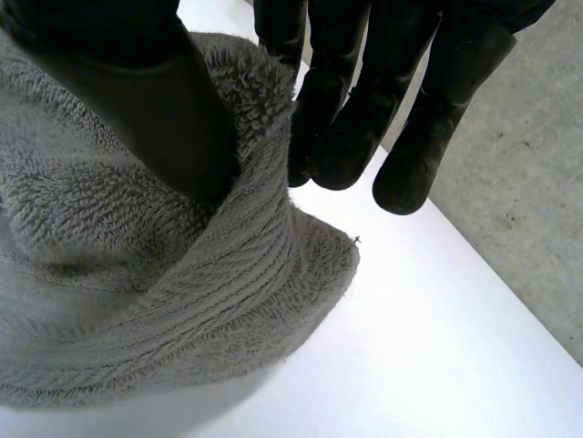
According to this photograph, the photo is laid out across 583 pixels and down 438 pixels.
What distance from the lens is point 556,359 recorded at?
50.1 centimetres

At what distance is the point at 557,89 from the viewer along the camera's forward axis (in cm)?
51.5

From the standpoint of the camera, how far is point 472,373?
0.351 metres

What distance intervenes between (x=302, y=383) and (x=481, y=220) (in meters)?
0.490

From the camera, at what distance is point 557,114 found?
0.518 metres

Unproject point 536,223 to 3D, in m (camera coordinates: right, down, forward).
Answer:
(0.384, 0.011, 0.549)

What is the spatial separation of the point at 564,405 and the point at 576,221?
0.254 meters

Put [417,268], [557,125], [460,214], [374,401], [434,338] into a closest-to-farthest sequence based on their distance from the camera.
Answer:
[374,401] → [434,338] → [417,268] → [557,125] → [460,214]

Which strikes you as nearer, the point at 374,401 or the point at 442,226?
the point at 374,401

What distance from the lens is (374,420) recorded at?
24.6cm

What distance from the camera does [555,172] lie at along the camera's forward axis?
20.78 inches

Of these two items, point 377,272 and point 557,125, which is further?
point 557,125

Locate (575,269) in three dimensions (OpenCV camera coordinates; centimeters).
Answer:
(42.5, 7.9, 52.6)

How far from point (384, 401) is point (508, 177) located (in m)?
0.458

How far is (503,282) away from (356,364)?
1.418ft

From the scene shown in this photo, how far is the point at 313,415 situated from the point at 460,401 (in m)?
0.163

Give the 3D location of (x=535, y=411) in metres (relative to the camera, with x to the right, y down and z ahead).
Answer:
(0.261, 0.206, 0.376)

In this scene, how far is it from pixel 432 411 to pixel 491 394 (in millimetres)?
109

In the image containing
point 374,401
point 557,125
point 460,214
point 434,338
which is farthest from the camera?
point 460,214

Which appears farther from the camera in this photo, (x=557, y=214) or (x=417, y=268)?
(x=557, y=214)

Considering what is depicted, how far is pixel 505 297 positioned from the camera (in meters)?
0.545

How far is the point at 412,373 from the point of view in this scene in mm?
298

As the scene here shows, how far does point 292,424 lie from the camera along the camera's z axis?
216 millimetres
